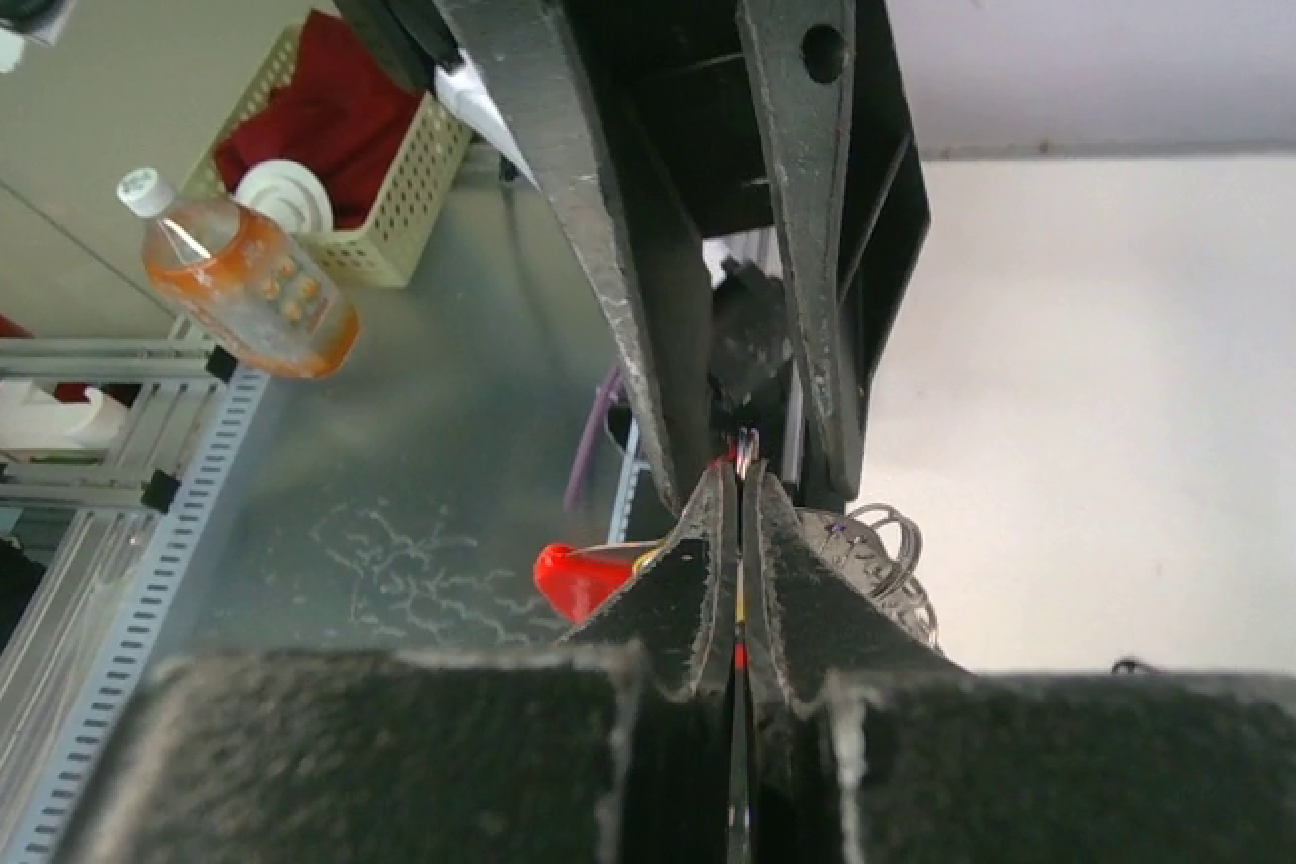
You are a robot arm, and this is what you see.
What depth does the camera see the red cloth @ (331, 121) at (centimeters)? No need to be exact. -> Roughly 80 cm.
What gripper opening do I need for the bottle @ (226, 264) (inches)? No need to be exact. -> Close to 4 in.
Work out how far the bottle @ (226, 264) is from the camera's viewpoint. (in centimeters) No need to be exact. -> About 60 cm.
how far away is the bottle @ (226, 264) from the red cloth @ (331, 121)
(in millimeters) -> Close to 259 mm.
